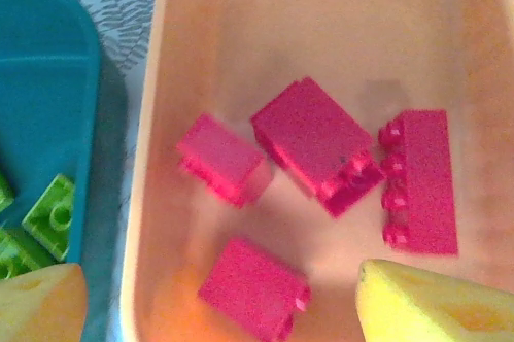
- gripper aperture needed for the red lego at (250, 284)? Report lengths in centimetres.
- 4.0 cm
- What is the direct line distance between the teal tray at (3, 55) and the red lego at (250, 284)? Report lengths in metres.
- 0.209 m
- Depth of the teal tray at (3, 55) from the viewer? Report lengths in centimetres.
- 25.8 cm
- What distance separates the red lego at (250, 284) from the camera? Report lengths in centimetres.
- 17.6 cm
